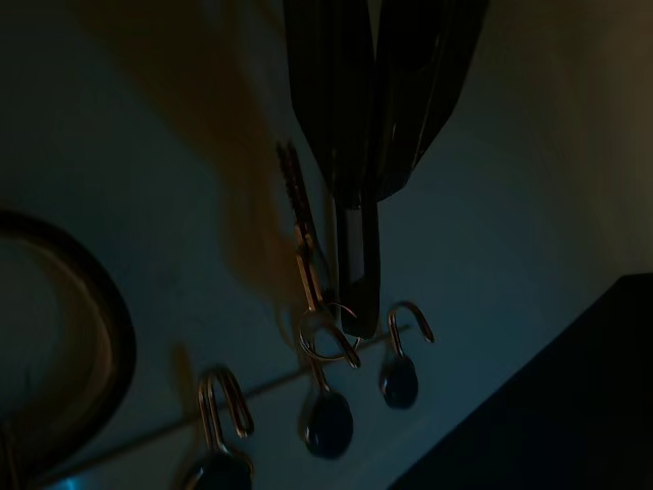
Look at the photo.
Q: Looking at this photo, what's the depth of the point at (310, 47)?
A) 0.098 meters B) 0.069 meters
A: B
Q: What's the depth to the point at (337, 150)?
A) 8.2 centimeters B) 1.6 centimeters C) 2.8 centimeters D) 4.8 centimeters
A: A
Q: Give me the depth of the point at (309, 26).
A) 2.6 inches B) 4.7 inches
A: A
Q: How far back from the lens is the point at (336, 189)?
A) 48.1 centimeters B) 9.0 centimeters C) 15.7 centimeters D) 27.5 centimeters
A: B
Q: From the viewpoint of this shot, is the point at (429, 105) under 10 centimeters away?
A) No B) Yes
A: B
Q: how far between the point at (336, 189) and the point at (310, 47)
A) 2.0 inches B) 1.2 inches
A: B
